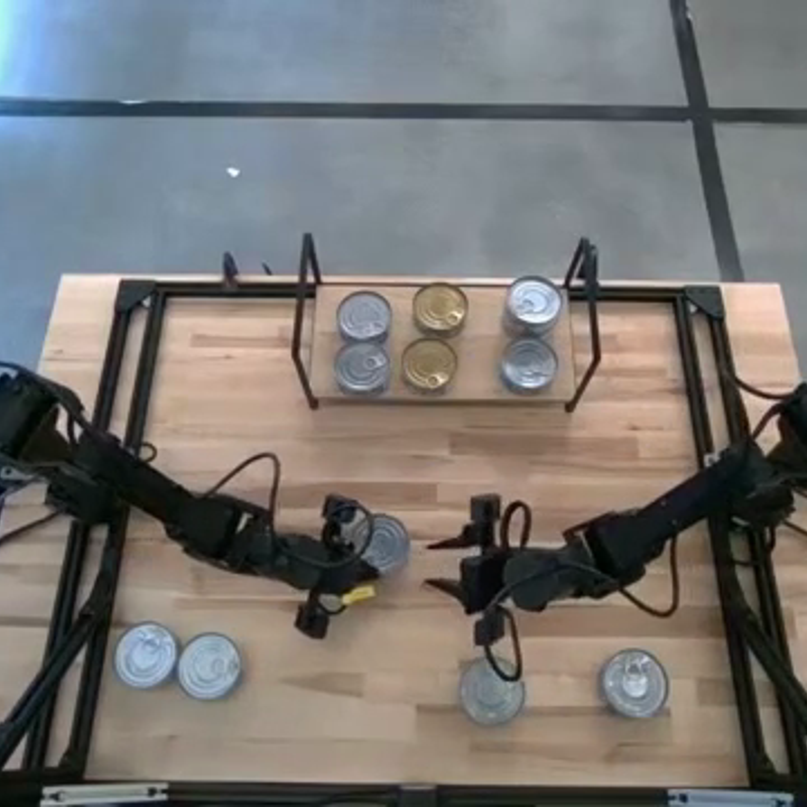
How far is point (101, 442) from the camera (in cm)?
69.3
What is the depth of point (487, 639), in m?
0.858
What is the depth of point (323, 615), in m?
0.900
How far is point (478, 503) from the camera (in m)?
0.865
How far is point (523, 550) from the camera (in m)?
0.858
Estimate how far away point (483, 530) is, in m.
0.878
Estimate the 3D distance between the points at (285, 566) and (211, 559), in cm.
9.2
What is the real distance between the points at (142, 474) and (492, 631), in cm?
44.4
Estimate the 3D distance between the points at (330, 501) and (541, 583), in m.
0.311
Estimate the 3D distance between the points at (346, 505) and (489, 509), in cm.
18.5
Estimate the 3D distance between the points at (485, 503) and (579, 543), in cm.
12.4
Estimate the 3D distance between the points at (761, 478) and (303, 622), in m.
0.561
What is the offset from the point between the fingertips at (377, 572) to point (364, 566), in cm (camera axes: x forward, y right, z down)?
-2.5, -1.7, -1.5
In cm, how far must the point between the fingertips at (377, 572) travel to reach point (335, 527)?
10.0
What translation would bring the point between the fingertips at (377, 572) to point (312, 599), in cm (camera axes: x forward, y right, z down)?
-6.4, -8.1, 2.0
